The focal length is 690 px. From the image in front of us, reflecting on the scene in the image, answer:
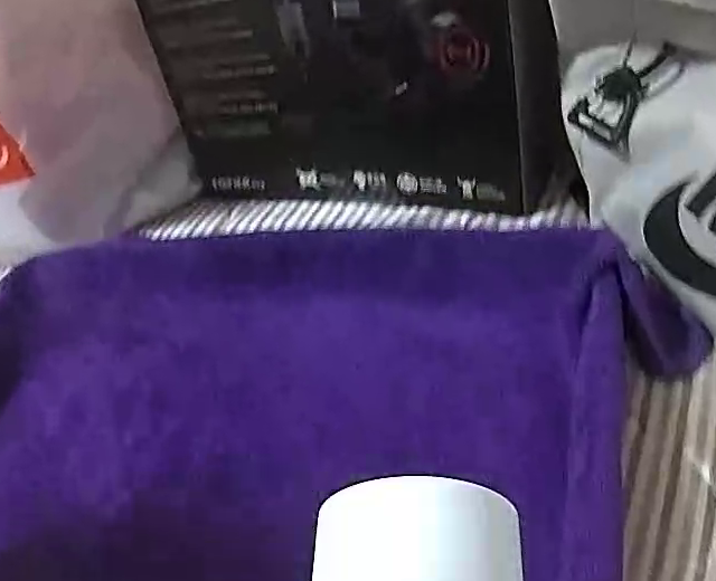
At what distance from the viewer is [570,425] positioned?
9.80 inches

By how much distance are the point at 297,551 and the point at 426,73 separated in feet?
0.783

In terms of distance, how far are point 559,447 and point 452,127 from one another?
0.609 feet

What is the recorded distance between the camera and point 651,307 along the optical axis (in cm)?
26.9

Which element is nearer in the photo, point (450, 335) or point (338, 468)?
point (338, 468)

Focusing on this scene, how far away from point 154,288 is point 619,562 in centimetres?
27.8

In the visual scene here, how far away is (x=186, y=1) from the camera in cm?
36.0

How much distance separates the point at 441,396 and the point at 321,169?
0.186m

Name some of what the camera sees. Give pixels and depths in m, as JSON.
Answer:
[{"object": "white cap", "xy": [417, 559], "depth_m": 0.094}]

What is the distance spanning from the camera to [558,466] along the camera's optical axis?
0.775 feet

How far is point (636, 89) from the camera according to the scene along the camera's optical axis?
0.281 metres

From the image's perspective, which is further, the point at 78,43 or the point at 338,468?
the point at 78,43

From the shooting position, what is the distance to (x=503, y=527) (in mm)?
103

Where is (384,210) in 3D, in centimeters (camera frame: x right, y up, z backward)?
(1.5, 4.8, -40.6)

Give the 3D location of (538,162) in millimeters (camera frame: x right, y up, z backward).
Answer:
(95, 73, -363)

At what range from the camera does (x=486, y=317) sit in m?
0.299

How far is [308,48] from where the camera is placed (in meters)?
0.355
